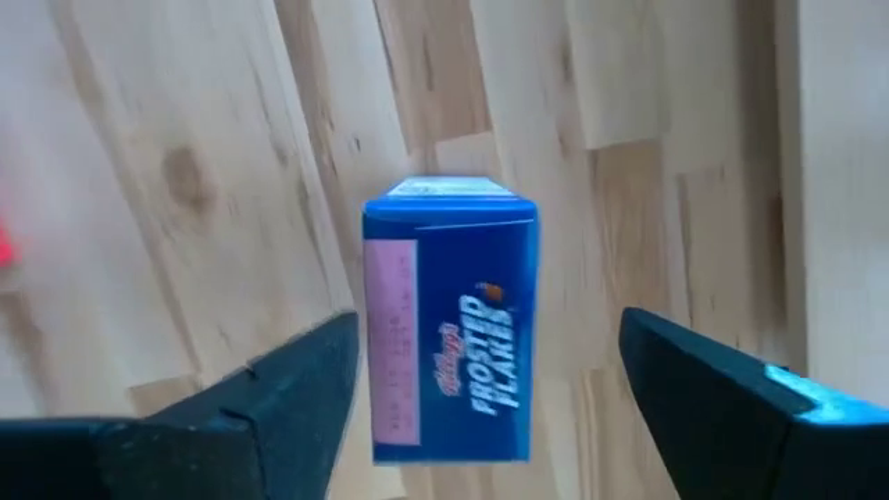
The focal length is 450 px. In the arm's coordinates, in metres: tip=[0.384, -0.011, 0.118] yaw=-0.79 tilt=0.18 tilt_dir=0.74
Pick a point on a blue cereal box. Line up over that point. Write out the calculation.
Blue cereal box: at (452, 229)
Going straight down, the gripper lands at: (494, 322)
Offset right in the picture ≈ -0.010 m
Offset up in the picture ≈ 0.024 m
Picture right, in the arm's axes = (cos(yaw), sin(yaw)) = (cos(-0.79), sin(-0.79)) = (0.704, -0.710)
Picture up, in the arm's axes = (-sin(yaw), cos(yaw)) = (0.710, 0.704)
Move = offset right · picture right + offset up · picture up = -0.010 · (0.704, -0.710) + 0.024 · (0.710, 0.704) = (0.010, 0.024) m
Target = tip + move = (0.384, -0.011) + (0.010, 0.024) = (0.394, 0.013) m
Distance to move = √(0.010² + 0.024²) = 0.026 m
Already lined up (within 0.02 m)? 0.026 ≥ 0.02, so no
